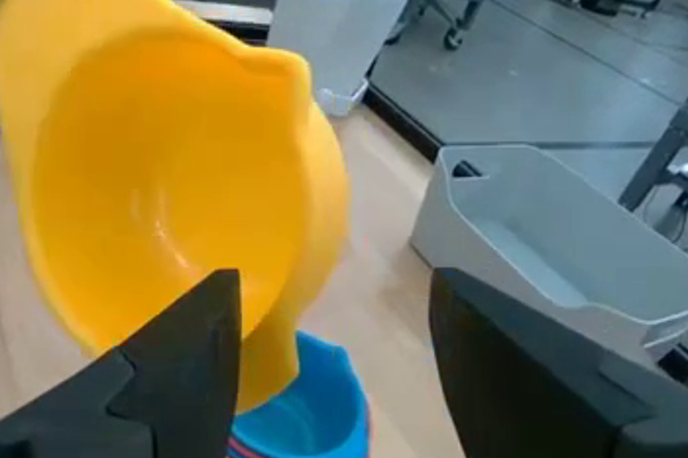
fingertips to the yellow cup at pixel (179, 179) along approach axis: 3.5 cm
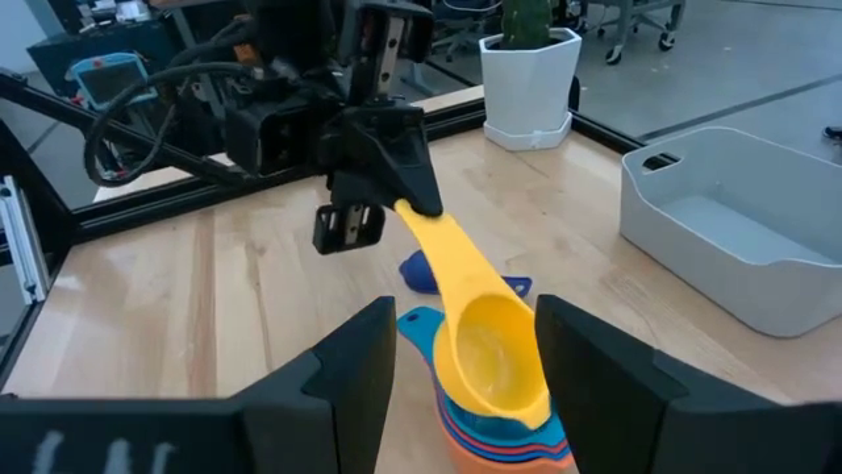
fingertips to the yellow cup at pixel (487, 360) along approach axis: 9.8 cm
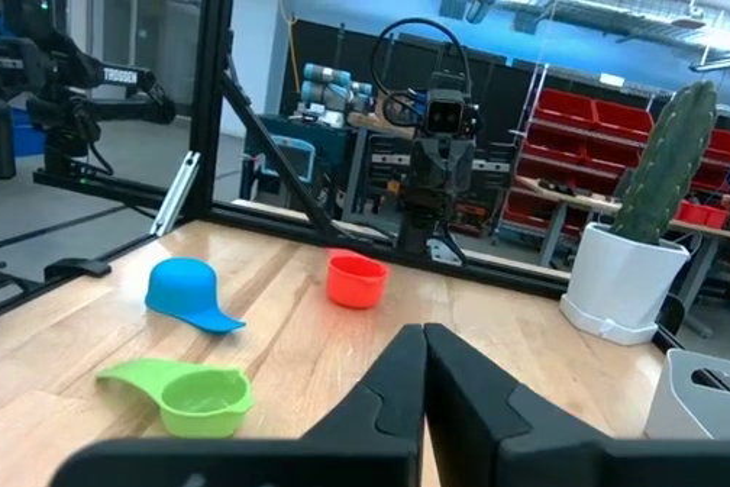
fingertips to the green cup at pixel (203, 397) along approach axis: 18.9 cm
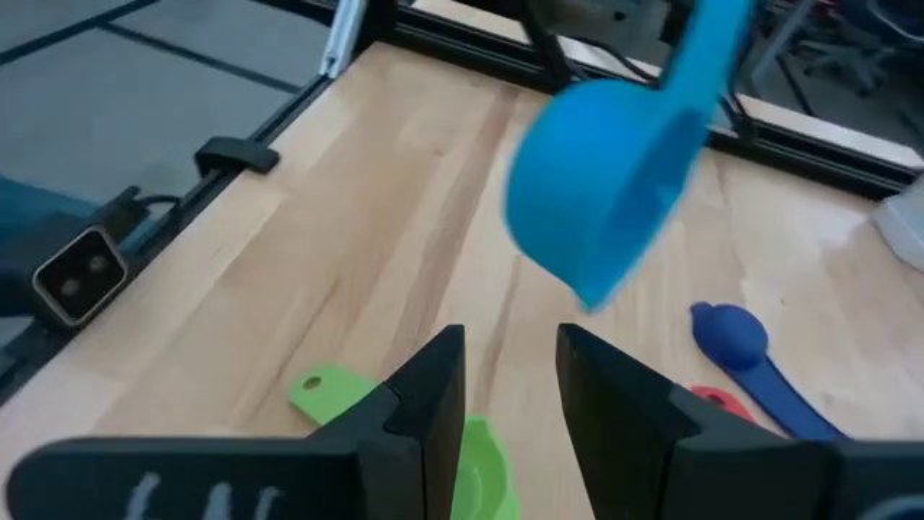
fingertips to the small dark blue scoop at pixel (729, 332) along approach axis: 19.5 cm
